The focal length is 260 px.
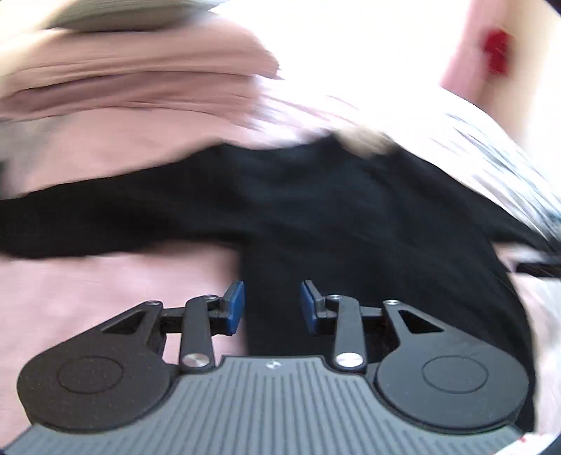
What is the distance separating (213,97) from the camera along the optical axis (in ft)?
1.457

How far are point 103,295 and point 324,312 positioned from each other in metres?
0.191

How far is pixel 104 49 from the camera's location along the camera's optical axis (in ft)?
1.135

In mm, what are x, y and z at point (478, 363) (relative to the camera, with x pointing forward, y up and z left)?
(47, -38, -55)

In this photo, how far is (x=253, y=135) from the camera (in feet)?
1.279

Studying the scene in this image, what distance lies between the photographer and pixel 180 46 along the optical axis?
15.57 inches

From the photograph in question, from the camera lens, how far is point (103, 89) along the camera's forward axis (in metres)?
0.383

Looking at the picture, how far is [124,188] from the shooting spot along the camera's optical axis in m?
0.260

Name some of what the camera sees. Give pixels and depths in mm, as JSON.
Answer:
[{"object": "pink bedsheet", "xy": [87, 280], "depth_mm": 195}, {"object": "black long-sleeved garment", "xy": [315, 209], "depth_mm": 283}]

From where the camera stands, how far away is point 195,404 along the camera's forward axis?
0.045 metres

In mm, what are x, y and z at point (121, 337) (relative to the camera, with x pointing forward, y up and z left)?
(63, -34, 46)

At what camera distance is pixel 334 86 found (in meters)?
0.594

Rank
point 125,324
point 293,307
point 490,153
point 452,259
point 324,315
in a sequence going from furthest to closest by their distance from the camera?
point 490,153
point 452,259
point 293,307
point 324,315
point 125,324

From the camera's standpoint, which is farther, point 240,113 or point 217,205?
point 240,113

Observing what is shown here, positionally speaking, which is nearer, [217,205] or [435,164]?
[217,205]

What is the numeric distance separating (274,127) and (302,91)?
189 millimetres

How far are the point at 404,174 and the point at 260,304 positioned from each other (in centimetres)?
29.8

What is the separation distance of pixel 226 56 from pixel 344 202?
0.360m
